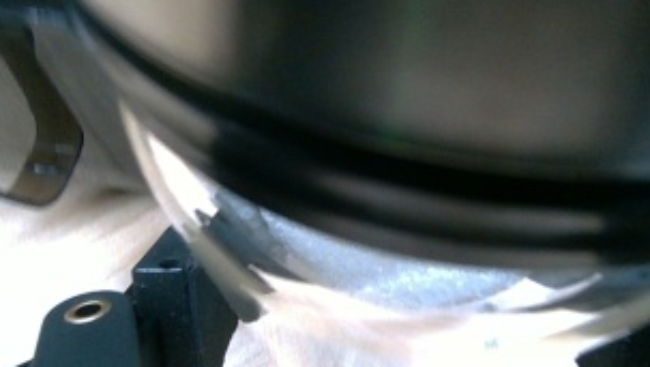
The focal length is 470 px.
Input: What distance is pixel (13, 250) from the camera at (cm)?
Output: 20.0 cm
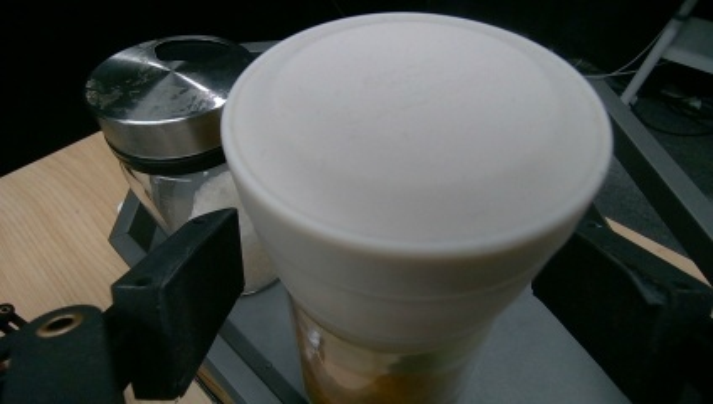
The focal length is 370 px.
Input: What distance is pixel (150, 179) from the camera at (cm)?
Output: 11.5 cm
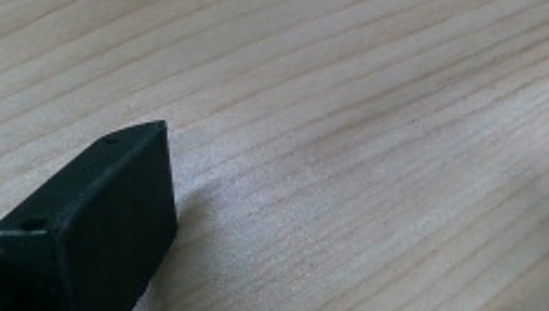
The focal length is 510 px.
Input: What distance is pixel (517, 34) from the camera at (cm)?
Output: 16.0 cm
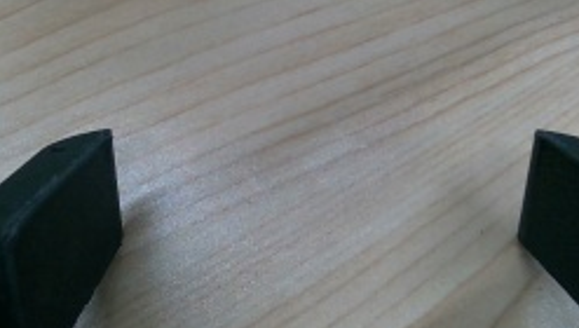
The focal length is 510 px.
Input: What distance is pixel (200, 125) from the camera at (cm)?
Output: 15.2 cm
